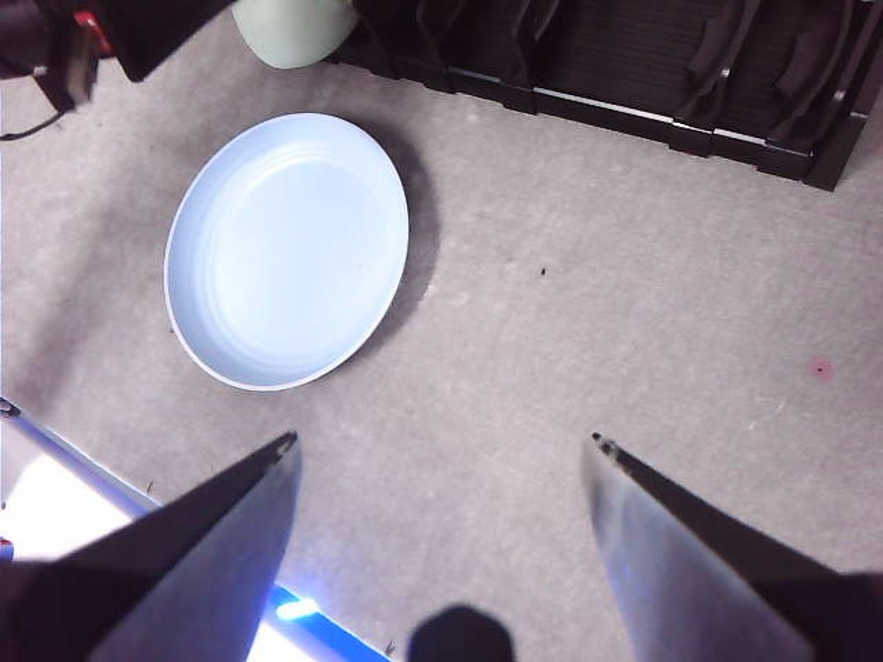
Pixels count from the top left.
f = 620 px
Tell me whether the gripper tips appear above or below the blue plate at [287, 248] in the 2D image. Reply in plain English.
In the 2D image, the gripper tips are below the blue plate at [287, 248].
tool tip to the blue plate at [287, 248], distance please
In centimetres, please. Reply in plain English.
Around 36.0 cm, I'd say.
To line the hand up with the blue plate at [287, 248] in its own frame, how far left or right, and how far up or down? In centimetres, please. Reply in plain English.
Shift 12.1 cm to the left and 3.9 cm down.
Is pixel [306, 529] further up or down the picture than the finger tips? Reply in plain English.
Pixel [306, 529] is further down in the picture.
